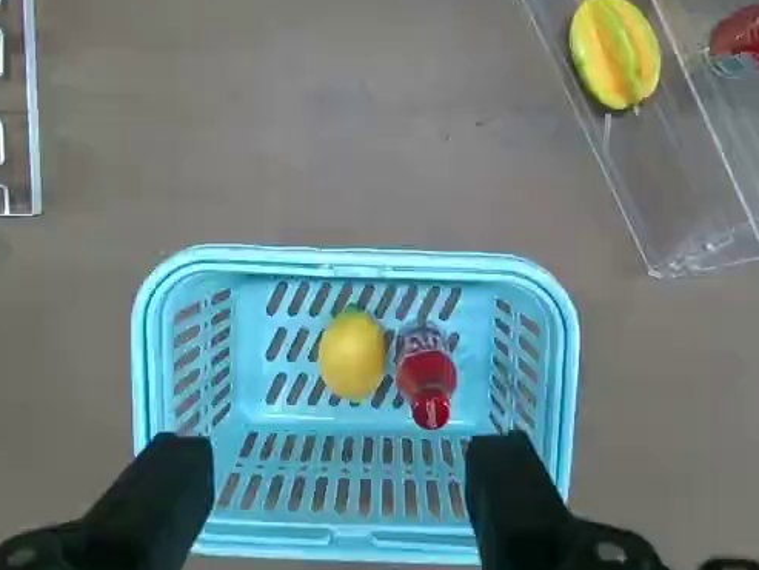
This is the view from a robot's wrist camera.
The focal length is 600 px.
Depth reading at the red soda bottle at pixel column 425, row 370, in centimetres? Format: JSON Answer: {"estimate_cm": 46.8}
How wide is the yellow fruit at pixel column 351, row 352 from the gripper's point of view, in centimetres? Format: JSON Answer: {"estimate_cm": 6.1}
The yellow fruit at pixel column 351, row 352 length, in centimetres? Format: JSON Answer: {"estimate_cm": 8.5}
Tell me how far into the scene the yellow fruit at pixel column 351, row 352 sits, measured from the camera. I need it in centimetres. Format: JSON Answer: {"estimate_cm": 55.2}
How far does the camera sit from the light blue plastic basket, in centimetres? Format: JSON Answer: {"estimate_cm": 57.5}
